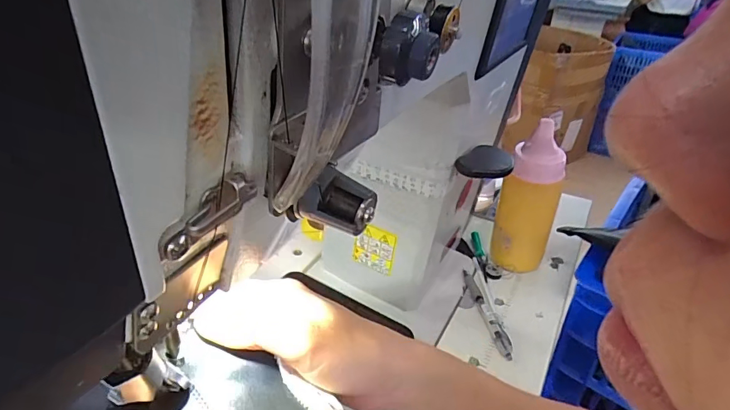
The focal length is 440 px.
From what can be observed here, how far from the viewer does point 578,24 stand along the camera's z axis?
2.530 m

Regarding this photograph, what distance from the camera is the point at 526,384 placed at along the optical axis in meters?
0.444

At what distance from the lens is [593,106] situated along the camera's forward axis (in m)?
2.209

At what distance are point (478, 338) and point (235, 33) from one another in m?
0.448

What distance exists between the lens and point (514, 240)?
1.842 feet

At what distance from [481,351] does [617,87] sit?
2.304 metres

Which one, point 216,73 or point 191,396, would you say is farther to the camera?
point 191,396

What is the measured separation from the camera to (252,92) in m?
0.134

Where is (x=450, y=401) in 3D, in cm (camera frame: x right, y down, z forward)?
(5.2, 11.9, 26.7)

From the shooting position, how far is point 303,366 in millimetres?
231

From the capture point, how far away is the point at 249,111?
0.450ft

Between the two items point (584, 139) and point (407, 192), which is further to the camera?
point (584, 139)

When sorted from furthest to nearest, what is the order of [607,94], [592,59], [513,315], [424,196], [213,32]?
[607,94] → [592,59] → [513,315] → [424,196] → [213,32]

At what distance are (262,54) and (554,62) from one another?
2.179 m

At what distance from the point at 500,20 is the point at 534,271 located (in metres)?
0.358

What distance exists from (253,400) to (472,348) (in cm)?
31.2

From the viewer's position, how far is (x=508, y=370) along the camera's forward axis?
45.7 cm

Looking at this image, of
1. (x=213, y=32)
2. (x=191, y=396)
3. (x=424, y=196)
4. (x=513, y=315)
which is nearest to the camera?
(x=213, y=32)

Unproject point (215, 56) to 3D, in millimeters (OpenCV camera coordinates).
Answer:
(-40, -40, 118)

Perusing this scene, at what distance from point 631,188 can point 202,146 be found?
2.401 feet

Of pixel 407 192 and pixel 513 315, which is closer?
pixel 407 192

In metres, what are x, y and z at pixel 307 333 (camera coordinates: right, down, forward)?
(-0.031, 0.069, 0.234)

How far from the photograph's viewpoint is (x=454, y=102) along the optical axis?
0.359 metres
